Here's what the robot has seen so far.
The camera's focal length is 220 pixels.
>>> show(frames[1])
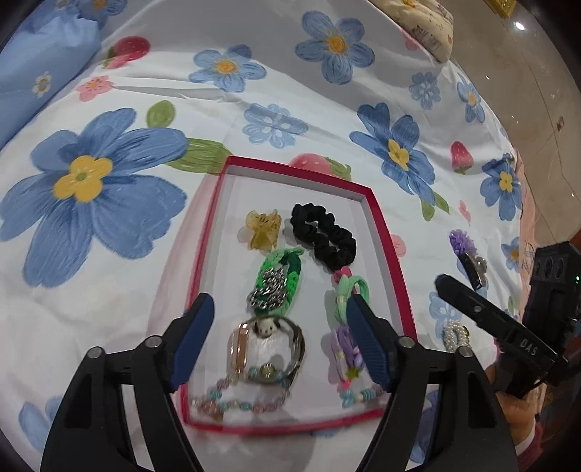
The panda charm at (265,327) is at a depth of 172 mm.
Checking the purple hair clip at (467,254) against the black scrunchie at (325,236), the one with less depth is the black scrunchie.
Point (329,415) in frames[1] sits 145 mm from the camera.
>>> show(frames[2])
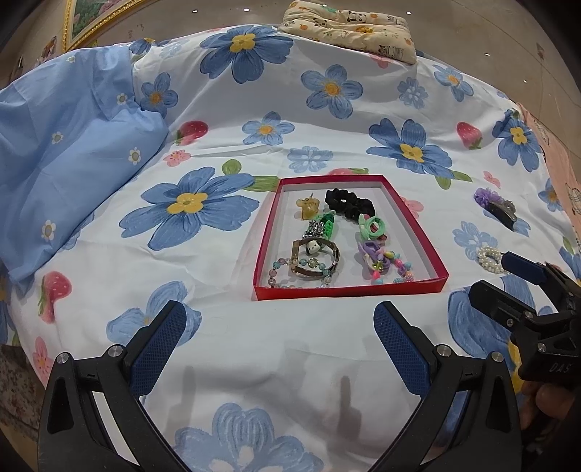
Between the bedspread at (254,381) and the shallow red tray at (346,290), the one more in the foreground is the bedspread.
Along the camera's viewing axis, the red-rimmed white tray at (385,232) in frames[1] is 269 mm out.
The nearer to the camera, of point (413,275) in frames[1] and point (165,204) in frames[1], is point (165,204) in frames[1].
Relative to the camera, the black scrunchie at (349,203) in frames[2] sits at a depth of 353 mm.
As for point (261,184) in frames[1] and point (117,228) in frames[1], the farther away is point (261,184) in frames[1].
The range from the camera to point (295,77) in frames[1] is 372 mm.
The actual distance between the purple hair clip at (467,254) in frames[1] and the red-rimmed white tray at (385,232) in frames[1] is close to 277 mm.
